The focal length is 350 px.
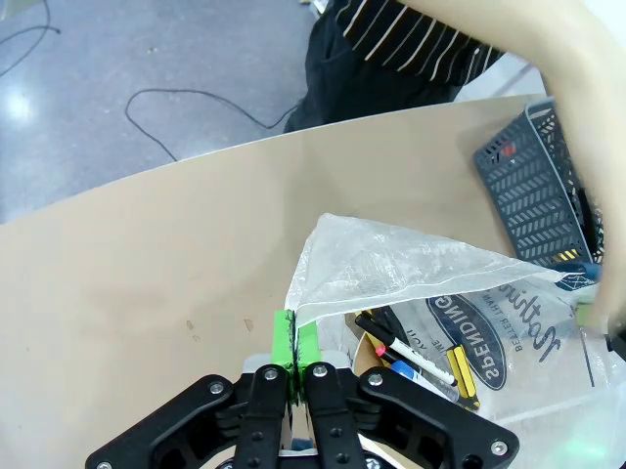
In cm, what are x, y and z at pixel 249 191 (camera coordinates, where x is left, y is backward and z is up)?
(7.6, -37.2, 6.5)

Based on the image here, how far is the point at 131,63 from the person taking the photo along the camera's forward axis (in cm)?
129.0

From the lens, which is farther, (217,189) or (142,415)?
(217,189)

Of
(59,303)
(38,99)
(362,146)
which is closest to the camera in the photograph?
(59,303)

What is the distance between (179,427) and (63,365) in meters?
0.304

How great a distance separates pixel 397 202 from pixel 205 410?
36.6 cm

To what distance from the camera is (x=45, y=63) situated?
117.5cm

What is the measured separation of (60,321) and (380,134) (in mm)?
434

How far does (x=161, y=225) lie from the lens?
0.339 metres

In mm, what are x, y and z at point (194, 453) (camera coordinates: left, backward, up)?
(38, -90, -61)

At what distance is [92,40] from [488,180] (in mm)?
1854

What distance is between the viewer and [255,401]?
9.5 cm

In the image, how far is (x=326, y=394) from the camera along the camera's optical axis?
98mm

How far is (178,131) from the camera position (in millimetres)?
1293

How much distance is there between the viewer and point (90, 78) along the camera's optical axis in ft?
4.035

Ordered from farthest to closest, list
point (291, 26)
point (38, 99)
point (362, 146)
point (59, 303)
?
point (291, 26) > point (38, 99) > point (362, 146) > point (59, 303)

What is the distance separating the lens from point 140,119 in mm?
1259

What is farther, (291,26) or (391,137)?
(291,26)

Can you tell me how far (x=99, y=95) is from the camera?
4.034 feet

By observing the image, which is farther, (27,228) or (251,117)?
(251,117)

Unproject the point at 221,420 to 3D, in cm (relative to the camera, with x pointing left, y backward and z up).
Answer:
(3.0, -9.7, -5.1)

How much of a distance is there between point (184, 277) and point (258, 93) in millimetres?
1302

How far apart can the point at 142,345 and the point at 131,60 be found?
1.546 metres
